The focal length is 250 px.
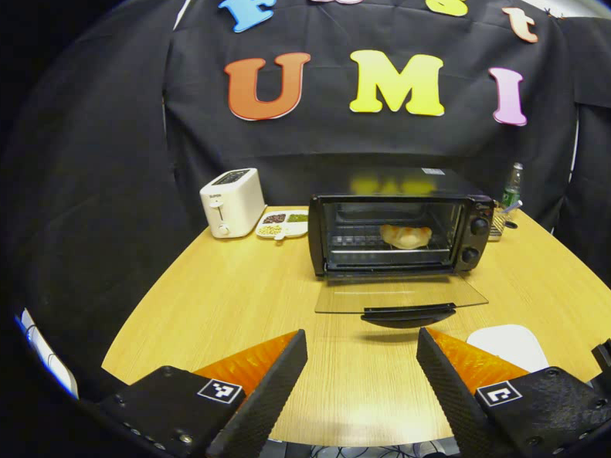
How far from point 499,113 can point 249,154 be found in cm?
93.6

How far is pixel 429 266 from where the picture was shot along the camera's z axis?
0.415 metres

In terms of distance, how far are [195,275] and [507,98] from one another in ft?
3.855

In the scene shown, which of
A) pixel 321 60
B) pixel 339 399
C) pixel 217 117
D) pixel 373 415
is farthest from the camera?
pixel 217 117

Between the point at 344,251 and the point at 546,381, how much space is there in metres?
0.415

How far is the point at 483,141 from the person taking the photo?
2.202 ft

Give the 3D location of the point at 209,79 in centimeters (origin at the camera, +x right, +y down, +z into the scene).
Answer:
(-40.3, -60.8, 71.1)

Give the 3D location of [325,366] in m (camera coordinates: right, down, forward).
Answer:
(0.015, 0.215, 0.294)

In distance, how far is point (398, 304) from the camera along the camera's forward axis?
1.240 ft

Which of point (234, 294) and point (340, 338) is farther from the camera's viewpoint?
point (234, 294)

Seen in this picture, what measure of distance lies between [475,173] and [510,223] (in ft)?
0.950

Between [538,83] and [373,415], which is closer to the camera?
[373,415]

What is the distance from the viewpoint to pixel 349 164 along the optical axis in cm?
81.3

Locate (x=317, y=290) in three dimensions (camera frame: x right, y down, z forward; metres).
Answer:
(0.018, 0.129, 0.444)

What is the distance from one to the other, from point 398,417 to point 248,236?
0.572m

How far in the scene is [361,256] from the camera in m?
0.451

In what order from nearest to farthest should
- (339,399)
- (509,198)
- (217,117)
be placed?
(339,399), (509,198), (217,117)

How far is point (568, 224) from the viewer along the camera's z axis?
0.608m

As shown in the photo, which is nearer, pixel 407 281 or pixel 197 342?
pixel 197 342

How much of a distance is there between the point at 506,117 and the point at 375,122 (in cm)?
51.0

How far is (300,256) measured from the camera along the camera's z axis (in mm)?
549

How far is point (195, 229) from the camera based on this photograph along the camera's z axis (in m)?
0.955

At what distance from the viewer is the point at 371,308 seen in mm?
304
